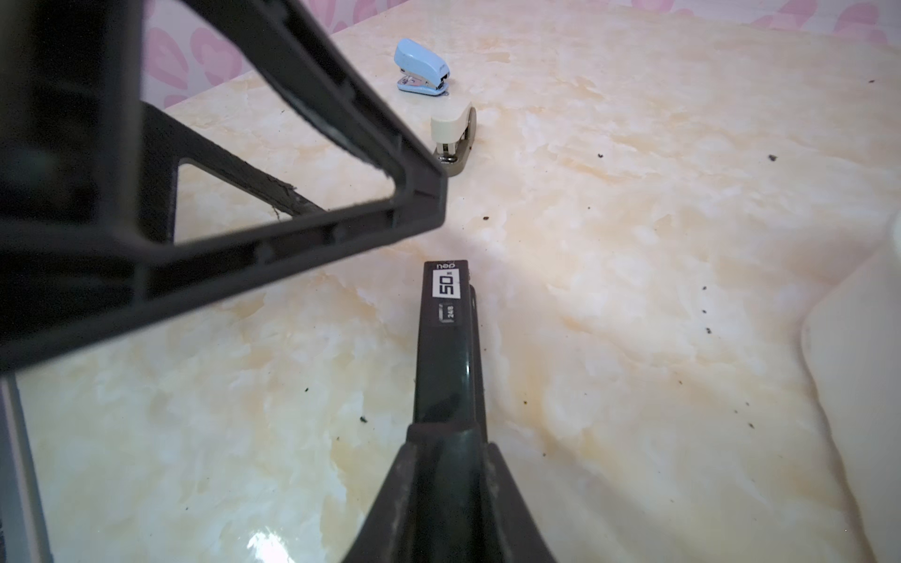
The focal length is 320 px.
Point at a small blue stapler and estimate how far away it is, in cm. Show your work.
Position in the image: (423, 67)
Endpoints: (395, 63), (449, 72)
Apparent span = √((449 - 395)² + (72 - 63)²) = 55 px
Actual span ≈ 5.8 cm
Depth = focal length · actual span / apparent span = 320 · 5.8 / 55 = 33.7 cm
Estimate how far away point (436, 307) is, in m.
0.14
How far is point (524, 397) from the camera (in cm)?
15.6
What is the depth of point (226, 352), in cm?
18.4
